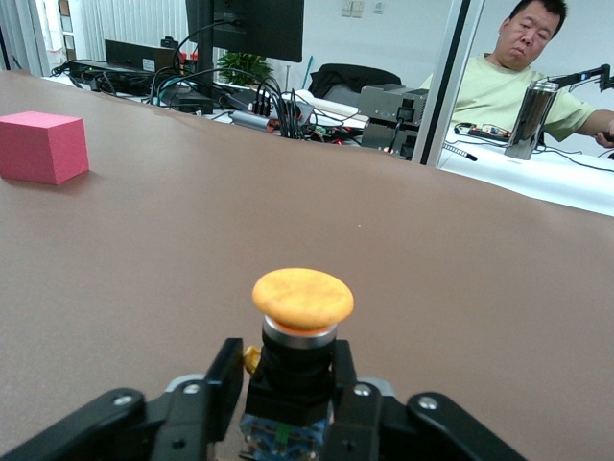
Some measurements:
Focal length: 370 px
Which is more close to camera, pixel (585, 370) or pixel (507, 117)? pixel (585, 370)
Work out how far pixel (515, 54) is from the camera's viewpoint. 142.6 centimetres
what depth is pixel (22, 370) at 18.2 centimetres
More than 70 centimetres between the camera and pixel (273, 183)? Answer yes or no. no
I'd like to know the distance between pixel (507, 117) and pixel (273, 183). 134.7 centimetres
What's the straight distance from pixel (515, 54) over to pixel (263, 175)? 140.9 centimetres
How far is pixel (585, 370) away from pixel (468, 209)? 26.7 centimetres
Would pixel (263, 175) be more than 40 centimetres from the camera in this shot? Answer yes or no. yes
